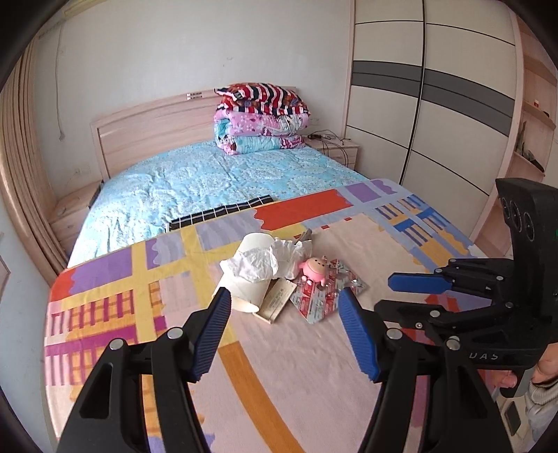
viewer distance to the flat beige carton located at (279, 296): 23.5cm
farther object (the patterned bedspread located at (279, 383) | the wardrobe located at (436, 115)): The wardrobe
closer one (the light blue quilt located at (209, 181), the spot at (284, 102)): The light blue quilt located at (209, 181)
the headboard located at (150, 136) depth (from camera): 129.2cm
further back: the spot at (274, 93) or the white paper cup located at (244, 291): The spot at (274, 93)
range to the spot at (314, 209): 37.2cm
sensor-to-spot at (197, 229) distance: 31.8cm
